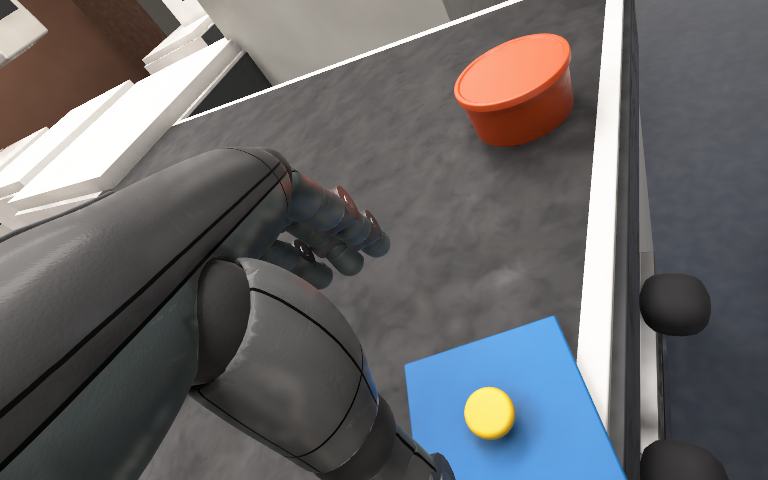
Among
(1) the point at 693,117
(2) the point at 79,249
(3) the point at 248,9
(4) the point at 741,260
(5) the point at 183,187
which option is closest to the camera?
(2) the point at 79,249

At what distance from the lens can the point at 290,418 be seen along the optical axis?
0.300 ft

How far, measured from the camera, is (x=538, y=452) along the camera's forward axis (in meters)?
0.283

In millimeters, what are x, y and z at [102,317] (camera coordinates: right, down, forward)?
(-41, 11, 62)

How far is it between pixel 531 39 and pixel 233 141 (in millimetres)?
724

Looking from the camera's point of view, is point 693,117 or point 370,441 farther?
point 693,117

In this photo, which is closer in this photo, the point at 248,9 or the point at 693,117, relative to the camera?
the point at 248,9

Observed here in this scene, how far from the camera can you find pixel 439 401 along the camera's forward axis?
0.339 metres

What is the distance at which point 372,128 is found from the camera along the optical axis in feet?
2.323

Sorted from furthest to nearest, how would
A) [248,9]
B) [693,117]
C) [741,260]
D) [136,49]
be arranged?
1. [136,49]
2. [693,117]
3. [248,9]
4. [741,260]

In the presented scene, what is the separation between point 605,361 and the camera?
30.7 centimetres

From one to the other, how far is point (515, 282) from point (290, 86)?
871 millimetres

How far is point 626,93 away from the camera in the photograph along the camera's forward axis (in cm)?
48.7

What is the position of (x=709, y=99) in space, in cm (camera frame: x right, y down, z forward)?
(125.1, -54.0, 162.2)

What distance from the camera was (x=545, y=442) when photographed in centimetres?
28.5

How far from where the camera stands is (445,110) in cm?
63.4

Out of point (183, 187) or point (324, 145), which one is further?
point (324, 145)

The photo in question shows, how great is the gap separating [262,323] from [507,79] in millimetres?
475

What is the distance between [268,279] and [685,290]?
36.9cm

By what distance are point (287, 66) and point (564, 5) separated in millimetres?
1187

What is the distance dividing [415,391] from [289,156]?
1.846 ft

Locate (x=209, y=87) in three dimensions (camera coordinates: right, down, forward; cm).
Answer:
(-61.3, -53.6, 148.4)

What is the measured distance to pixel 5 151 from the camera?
3.107 metres
